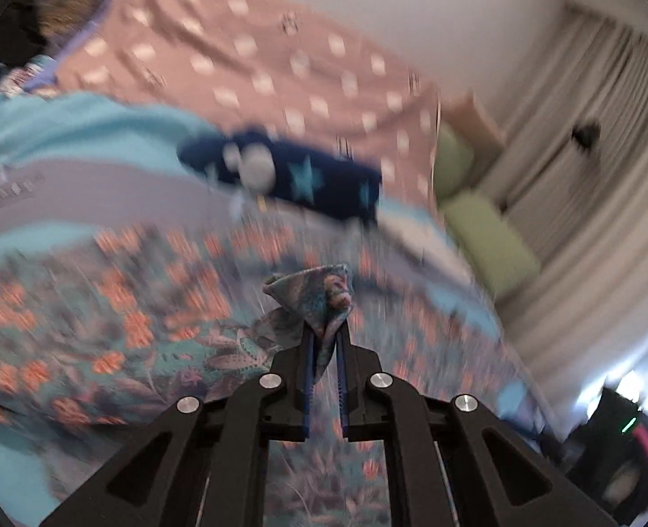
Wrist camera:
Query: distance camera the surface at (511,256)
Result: 0.945 metres.
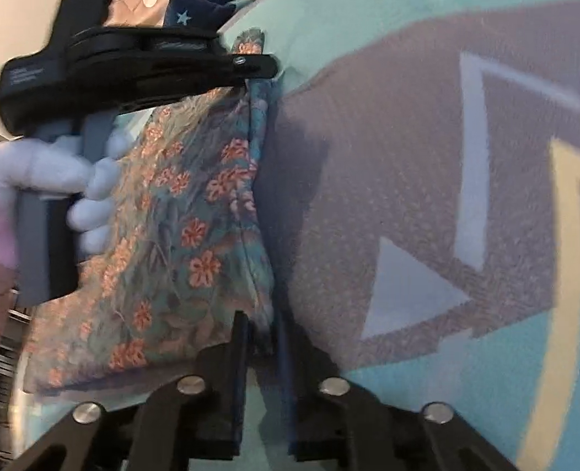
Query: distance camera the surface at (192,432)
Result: 0.068 metres.
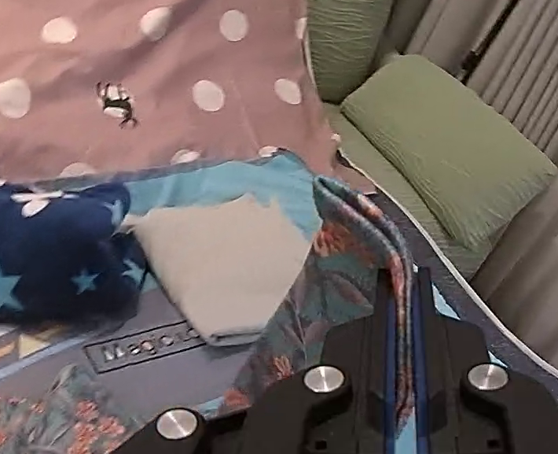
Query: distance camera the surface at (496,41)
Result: 1.159 metres.
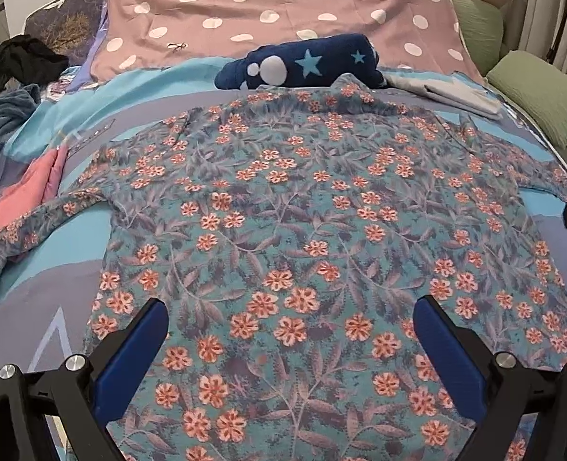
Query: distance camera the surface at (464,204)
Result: 0.265 metres.
